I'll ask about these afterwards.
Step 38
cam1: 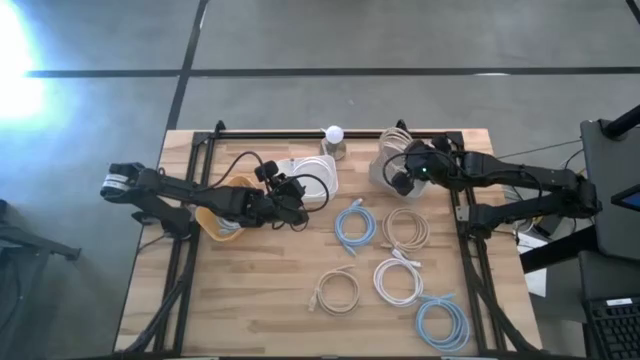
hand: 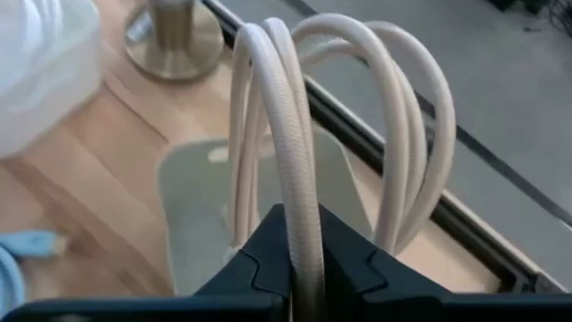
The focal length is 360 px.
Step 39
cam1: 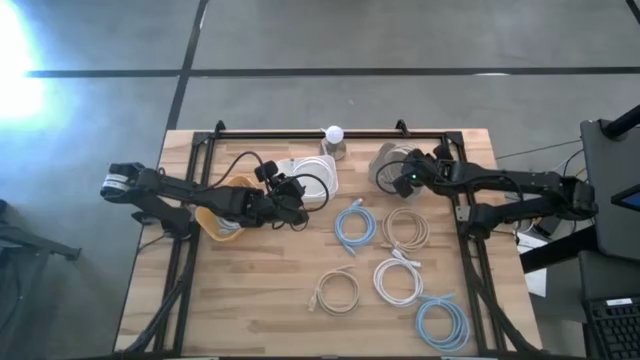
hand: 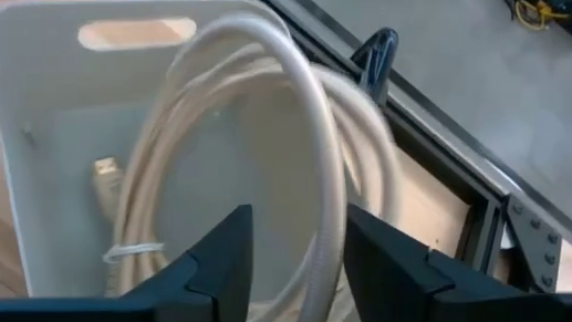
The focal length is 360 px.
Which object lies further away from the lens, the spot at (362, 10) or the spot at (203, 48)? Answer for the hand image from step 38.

Farther: the spot at (362, 10)

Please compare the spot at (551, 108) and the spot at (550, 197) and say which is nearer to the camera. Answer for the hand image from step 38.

The spot at (550, 197) is nearer.

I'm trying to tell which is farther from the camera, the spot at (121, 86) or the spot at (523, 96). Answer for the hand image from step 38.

The more distant is the spot at (523, 96).

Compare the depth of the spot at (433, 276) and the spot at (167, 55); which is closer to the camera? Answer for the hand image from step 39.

The spot at (433, 276), I think.

